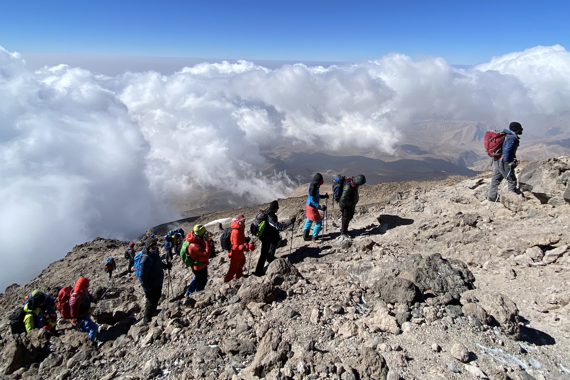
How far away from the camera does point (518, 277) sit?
607cm

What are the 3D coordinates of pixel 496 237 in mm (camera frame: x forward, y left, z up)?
(7502, -5302, -1201)

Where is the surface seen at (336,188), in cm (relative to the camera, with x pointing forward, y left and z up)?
(903, -156, 5)

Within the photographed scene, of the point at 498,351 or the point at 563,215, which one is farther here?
the point at 563,215

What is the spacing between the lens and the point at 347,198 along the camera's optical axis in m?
8.65

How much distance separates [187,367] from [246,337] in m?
0.97

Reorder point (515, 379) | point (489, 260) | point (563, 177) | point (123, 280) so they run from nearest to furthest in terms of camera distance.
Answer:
point (515, 379), point (489, 260), point (563, 177), point (123, 280)

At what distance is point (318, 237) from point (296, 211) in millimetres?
12157

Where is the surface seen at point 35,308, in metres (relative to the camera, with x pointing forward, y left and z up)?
(6.18, 5.21, -2.50)

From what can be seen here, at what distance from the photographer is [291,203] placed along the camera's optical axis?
2425 cm

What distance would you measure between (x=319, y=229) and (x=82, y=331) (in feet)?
20.9

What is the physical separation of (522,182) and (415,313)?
23.7ft

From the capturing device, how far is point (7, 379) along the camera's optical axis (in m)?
4.83

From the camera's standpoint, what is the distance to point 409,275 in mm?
5739

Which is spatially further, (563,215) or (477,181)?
(477,181)

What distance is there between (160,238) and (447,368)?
16.1 m

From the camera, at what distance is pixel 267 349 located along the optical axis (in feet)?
13.5

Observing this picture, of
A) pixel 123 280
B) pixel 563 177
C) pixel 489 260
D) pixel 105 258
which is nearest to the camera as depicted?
pixel 489 260

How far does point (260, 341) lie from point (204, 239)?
10.2 feet

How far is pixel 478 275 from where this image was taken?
655 cm

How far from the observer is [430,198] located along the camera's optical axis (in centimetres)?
1234

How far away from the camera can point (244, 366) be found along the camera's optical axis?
417 cm
